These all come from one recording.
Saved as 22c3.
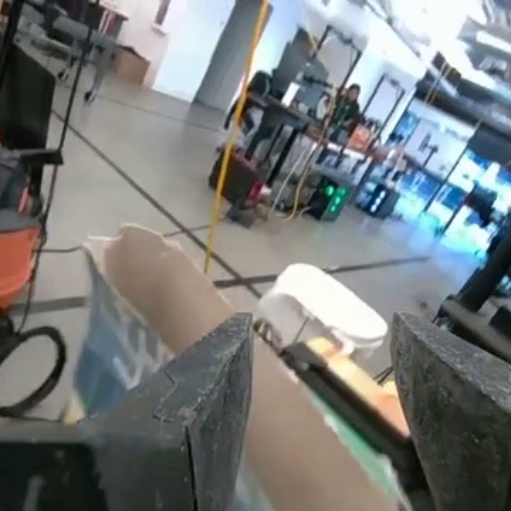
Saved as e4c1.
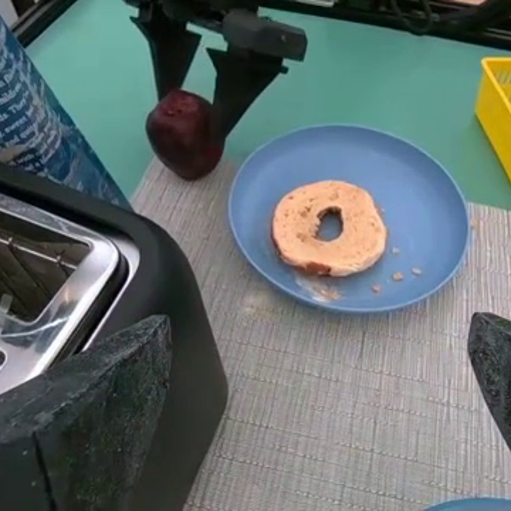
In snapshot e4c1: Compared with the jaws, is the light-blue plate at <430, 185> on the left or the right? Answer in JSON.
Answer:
{"result": "right"}
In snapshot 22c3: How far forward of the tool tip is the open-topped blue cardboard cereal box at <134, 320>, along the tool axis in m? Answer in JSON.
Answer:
{"result_m": 0.108}
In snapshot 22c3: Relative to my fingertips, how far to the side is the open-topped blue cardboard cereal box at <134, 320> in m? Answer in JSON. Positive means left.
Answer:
{"left_m": 0.086}
